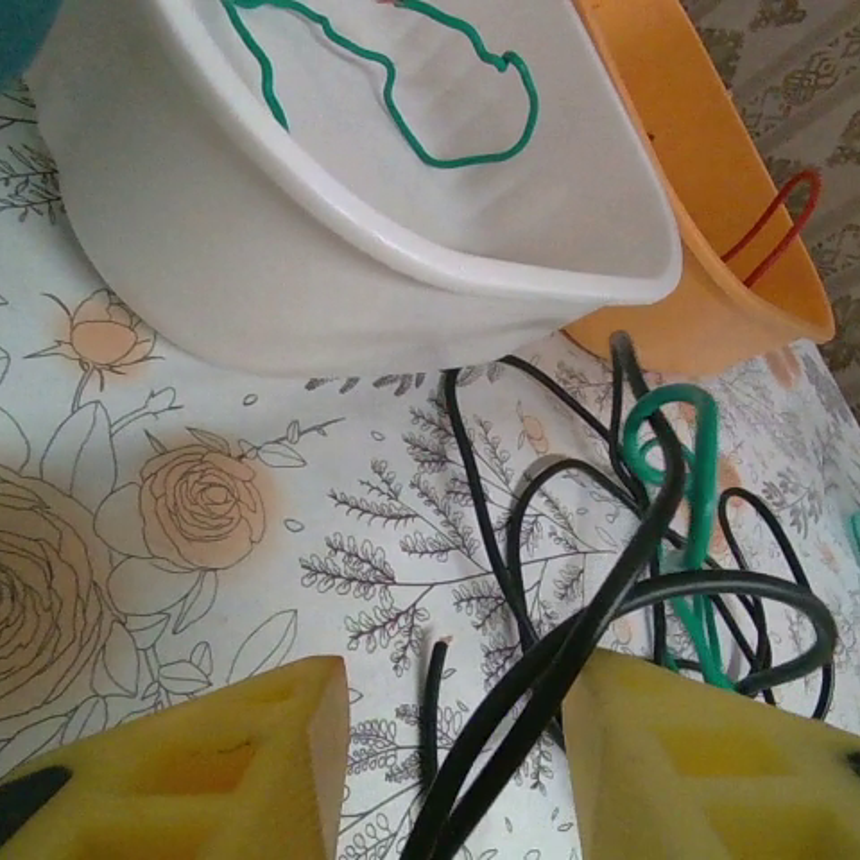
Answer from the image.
Query: With x increasing rightward, is the step dx from the image centre to the orange bin seen at (713, 323) positive?
Result: yes
Query: If you cut the picture in two and binned the half without the part of the orange bin seen at (713, 323), which half, left or right, did you bin?
Result: left
